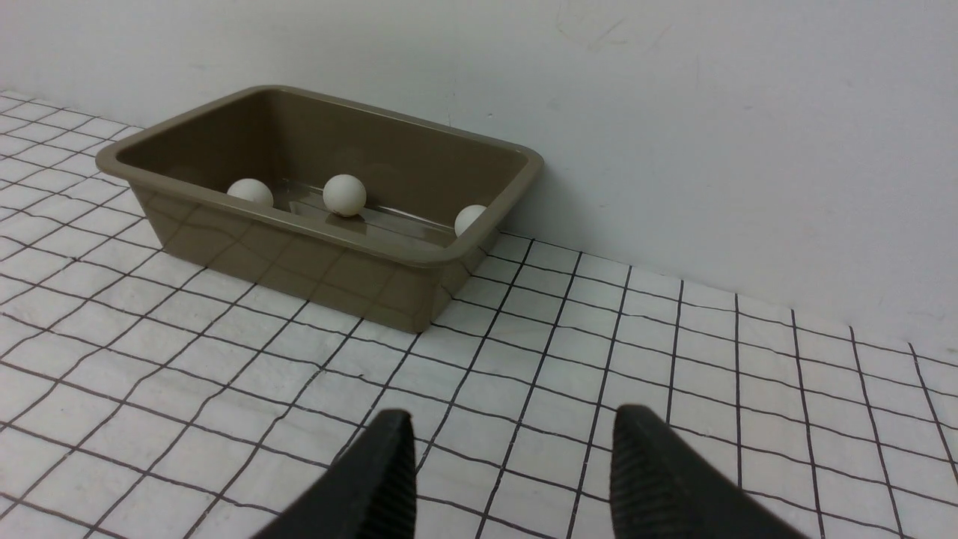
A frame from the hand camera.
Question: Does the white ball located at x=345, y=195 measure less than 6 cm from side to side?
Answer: yes

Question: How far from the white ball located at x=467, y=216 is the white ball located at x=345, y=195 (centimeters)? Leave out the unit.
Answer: 12.3

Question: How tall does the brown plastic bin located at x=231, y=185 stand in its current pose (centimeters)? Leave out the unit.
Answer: 9.1

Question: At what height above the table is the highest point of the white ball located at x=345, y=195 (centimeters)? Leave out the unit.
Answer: 3.6

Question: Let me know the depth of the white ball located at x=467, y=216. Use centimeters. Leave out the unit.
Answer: 60.9

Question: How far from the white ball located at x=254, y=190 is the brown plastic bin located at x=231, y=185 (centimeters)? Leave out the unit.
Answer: 3.1

